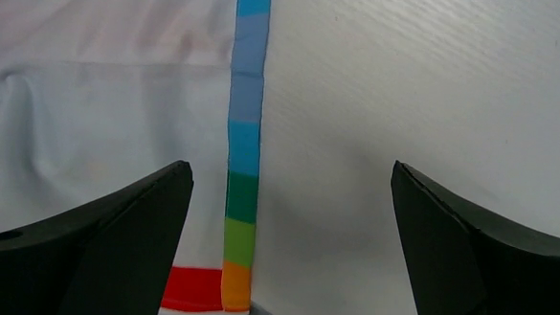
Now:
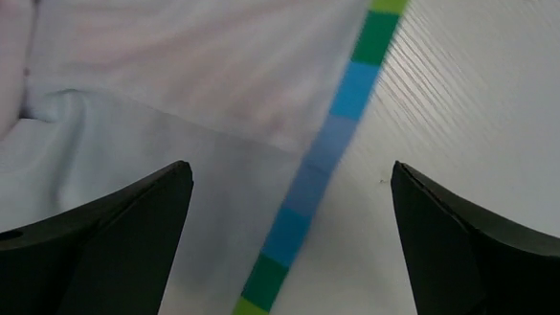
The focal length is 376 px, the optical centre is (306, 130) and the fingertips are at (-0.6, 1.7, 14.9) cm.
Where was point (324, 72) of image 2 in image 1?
out of view
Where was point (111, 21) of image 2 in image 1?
[23, 3]
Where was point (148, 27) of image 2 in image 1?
out of view
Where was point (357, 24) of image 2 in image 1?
out of view
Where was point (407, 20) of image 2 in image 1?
out of view
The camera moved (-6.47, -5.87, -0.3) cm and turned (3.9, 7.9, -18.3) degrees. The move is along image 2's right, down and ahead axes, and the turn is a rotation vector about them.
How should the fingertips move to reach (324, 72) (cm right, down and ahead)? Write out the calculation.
Same point in image 1: out of view, so can't triangulate
Depth by eye ≈ 23.1 cm
Right of the camera = (x - centre x) * depth / focal length = (324 - 306) * 23.1 / 376 = 1.1 cm
Down from the camera = (y - centre y) * depth / focal length = (72 - 130) * 23.1 / 376 = -3.6 cm
Offset = (right, down, depth) - fingertips = (1.1, -3.6, 23.1) - (-0.6, 1.7, 14.9) = (1.7, -5.3, 8.2) cm
Would closing now pinch that exact spot? no
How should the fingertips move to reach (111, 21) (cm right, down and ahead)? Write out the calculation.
Same point in image 1: (23, 3)
Lens distortion: small
Without the rotation = (23, 3) rotated by (-3.9, -7.9, 18.3) degrees = (1, -79)
Parallax in x = 1 - 111 = -110 px
Pixels from centre = 1 - 306 = -305 px
Depth = (focal length * move right - pixels from centre * move ahead) / parallax = (376 * (-6.47) - (-305) * (-0.3)) / (-110) = (-2432.72 - 91.5) / (-110) = -2524.22 / (-110) = 22.9 cm
Right of the camera = (x - centre x) * depth / focal length = (111 - 306) * 22.9 / 376 = -11.9 cm
Down from the camera = (y - centre y) * depth / focal length = (21 - 130) * 22.9 / 376 = -6.6 cm
Offset = (right, down, depth) - fingertips = (-11.9, -6.6, 22.9) - (-0.6, 1.7, 14.9) = (-11.3, -8.3, 8.0) cm
Would closing now pinch that exact spot? no
